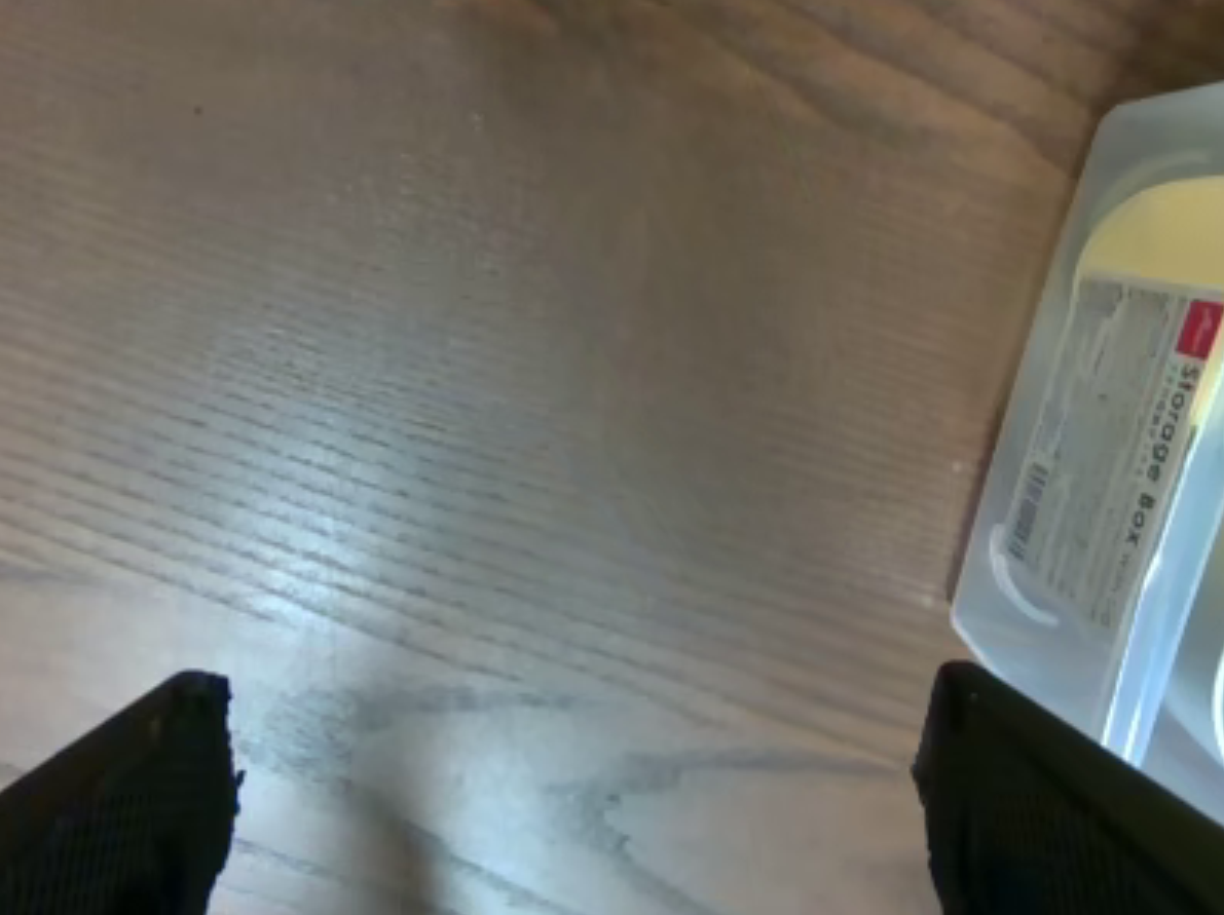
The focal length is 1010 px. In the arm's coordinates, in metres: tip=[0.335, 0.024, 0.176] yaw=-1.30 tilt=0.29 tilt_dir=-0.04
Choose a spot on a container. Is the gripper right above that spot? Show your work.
Container: pixel (1126, 442)
Spot straight below the gripper: (490, 366)
Offset right in the image: about 0.141 m
Offset up in the image: about -0.005 m
Image right, in the arm's axes = (cos(yaw), sin(yaw)) = (cos(-1.30), sin(-1.30)) = (0.267, -0.964)
Image up, in the arm's axes = (-sin(yaw), cos(yaw)) = (0.964, 0.267)
Move = offset right * image right + offset up * image up = 0.141 * (0.267, -0.964) + (-0.005) * (0.964, 0.267) = (0.033, -0.137) m
Goal = tip + move = (0.335, 0.024) + (0.033, -0.137) = (0.368, -0.113) m
Length of the move = sqrt(0.033^2 + (-0.137)^2) = 0.141 m
Lined up (within 0.02 m)? 0.141 >= 0.02, so no
